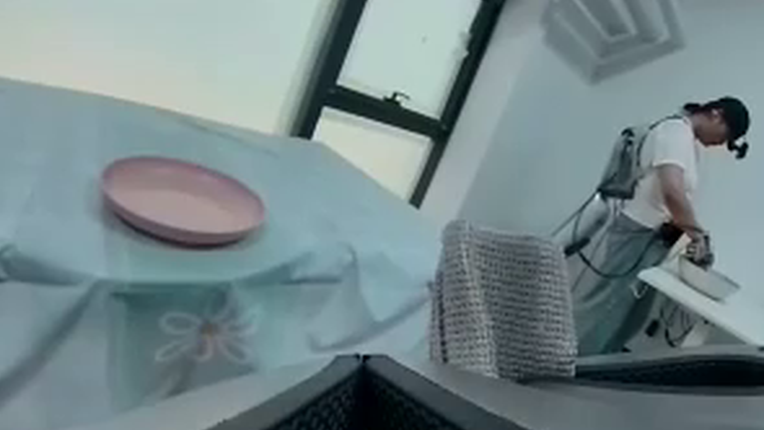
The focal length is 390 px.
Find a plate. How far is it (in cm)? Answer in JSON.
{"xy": [182, 200], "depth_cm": 59.4}
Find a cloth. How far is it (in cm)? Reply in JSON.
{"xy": [503, 322], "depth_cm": 11.5}
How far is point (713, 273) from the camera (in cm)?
110.1
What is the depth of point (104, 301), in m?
0.365
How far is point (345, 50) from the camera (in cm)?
159.3
